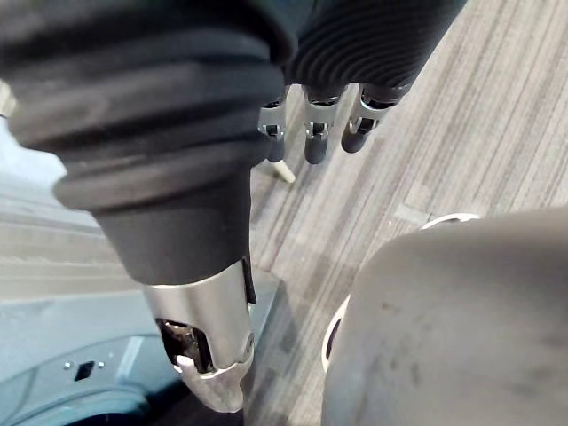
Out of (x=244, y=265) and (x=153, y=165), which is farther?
(x=244, y=265)

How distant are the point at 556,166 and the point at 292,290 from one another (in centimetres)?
56.9

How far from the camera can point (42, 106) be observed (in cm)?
4.2

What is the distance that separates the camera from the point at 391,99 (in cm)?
12.0

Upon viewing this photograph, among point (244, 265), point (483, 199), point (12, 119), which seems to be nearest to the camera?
point (12, 119)

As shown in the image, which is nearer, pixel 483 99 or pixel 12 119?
pixel 12 119

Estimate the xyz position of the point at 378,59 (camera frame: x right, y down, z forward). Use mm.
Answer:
(30, -48, 79)

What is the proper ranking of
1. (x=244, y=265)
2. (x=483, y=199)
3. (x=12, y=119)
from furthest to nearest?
1. (x=483, y=199)
2. (x=244, y=265)
3. (x=12, y=119)

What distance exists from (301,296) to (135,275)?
0.571 metres

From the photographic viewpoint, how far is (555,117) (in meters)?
0.510

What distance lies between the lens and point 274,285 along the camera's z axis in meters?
0.635

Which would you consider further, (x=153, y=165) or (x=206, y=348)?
(x=206, y=348)

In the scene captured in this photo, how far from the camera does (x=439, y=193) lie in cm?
54.5

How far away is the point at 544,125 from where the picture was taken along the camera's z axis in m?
0.513

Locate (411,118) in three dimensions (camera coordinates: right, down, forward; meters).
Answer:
(0.300, -0.232, 0.598)

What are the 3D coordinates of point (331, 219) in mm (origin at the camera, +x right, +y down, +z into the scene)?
(124, -6, 609)

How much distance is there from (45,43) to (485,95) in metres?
0.742

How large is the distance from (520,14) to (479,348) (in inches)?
34.18

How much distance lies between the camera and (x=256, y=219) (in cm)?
67.3

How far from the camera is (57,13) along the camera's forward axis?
0.118 ft

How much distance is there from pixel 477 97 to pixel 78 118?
2.412ft

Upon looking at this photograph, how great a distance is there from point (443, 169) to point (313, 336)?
448mm

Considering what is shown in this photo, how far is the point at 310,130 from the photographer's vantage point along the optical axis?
0.182 metres
